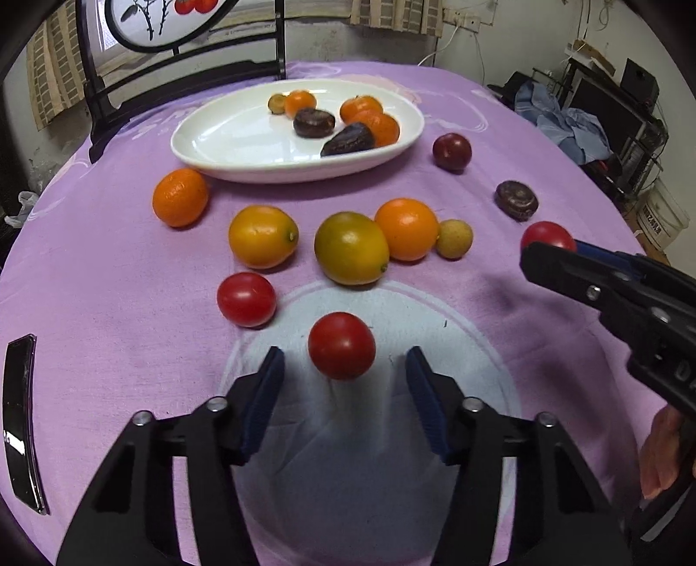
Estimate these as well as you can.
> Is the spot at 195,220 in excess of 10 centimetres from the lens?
yes
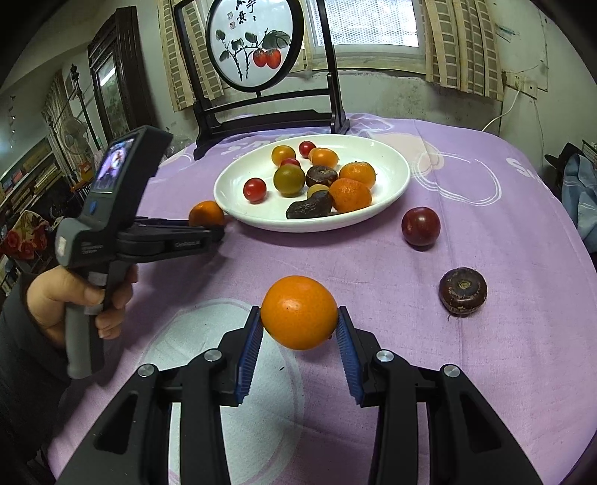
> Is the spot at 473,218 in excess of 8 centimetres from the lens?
yes
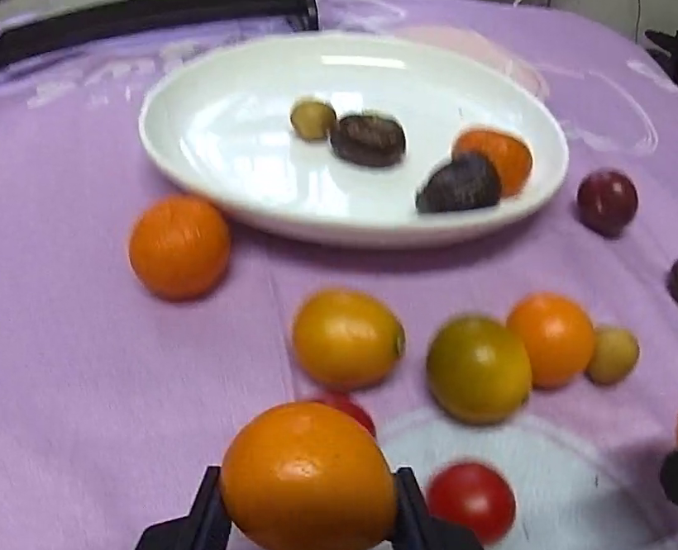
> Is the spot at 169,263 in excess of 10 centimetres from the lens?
yes
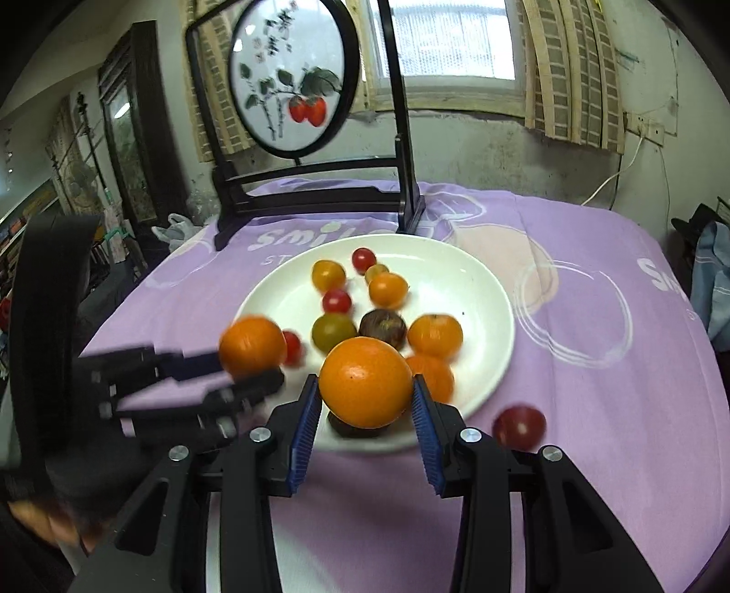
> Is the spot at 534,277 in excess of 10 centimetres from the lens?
yes
